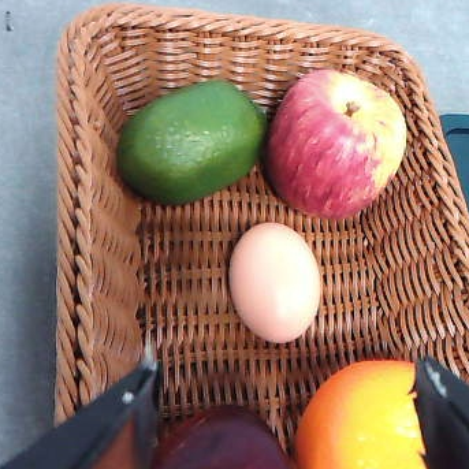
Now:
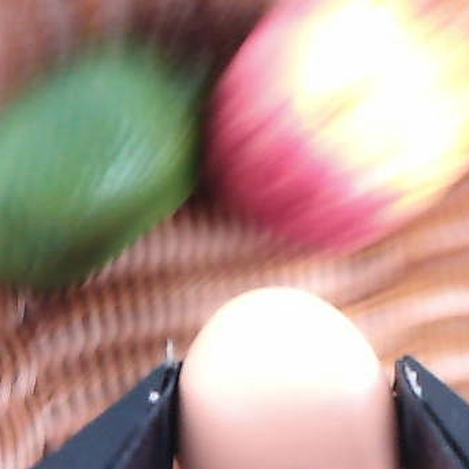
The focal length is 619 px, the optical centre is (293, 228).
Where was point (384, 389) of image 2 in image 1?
moved
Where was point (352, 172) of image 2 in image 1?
[350, 141]
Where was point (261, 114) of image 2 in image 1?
[304, 107]
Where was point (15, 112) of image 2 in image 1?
[168, 95]
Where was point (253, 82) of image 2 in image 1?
[300, 93]
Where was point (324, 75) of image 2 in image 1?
[337, 97]
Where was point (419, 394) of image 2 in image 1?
on the gripper
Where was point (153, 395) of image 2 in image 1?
on the gripper
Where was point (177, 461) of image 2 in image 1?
on the gripper
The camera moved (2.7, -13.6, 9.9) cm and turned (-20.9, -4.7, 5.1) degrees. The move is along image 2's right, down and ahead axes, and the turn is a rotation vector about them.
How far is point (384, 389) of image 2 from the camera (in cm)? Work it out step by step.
Match in image 1: it moved, so can't triangulate
Depth ≈ 11.9 cm
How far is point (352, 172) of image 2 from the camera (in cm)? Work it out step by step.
Match in image 1: (350, 141)
Lens distortion: small
Corrected for the turn = (350, 141) rotated by (20.9, 4.7, -5.1) degrees = (393, -124)
Parallax in y = -124 − 172 = -296 px
Pixels from centre = -124 − 228 = -352 px
Depth = (focal length × move down − pixels from centre × move ahead) ÷ parallax = (619 × (-13.6) − (-352) × 9.9) ÷ (-296) = (-8418.4 − (-3484.8)) ÷ (-296) = -4933.6 ÷ (-296) = 16.7 cm
